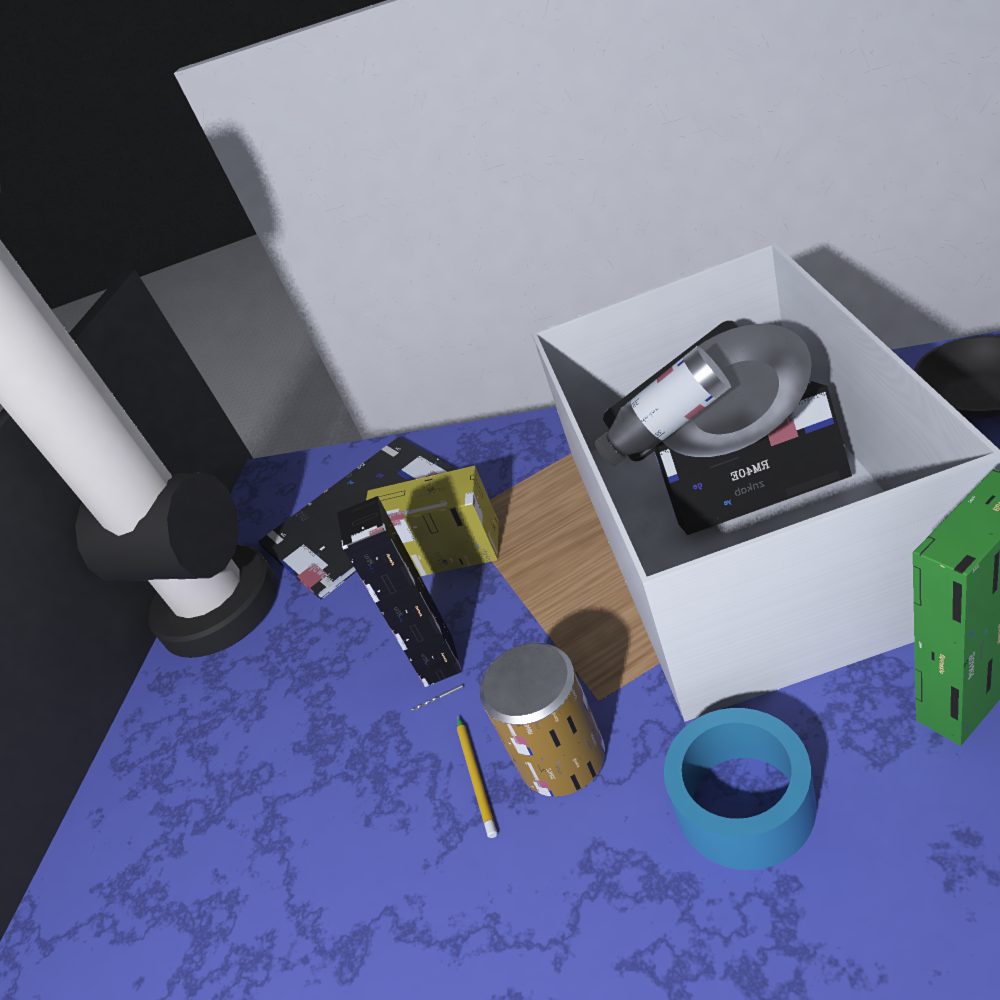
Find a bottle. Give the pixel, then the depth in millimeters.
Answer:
(663, 406), 792 millimeters

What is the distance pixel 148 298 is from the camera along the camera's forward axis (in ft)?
3.582

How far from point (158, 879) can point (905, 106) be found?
3.979 ft

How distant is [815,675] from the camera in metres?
0.730

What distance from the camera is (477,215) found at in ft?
4.344

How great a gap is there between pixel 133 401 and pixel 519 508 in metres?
0.462

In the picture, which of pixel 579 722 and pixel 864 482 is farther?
pixel 864 482

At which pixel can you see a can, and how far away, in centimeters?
(543,718), 65.2 centimeters

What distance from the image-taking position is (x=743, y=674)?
71.2 centimetres

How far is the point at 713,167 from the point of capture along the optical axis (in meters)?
1.232

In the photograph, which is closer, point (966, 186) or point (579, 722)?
point (579, 722)

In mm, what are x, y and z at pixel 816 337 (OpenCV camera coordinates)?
(307, -158, 879)

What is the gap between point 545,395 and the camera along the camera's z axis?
60.23 inches

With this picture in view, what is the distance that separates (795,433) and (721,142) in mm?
553

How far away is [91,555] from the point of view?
91.7cm

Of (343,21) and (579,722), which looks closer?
(579,722)

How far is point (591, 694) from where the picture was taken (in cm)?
78.5

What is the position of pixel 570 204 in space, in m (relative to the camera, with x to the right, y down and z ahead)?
(0.101, -0.422, 1.294)

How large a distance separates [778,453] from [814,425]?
0.135 ft
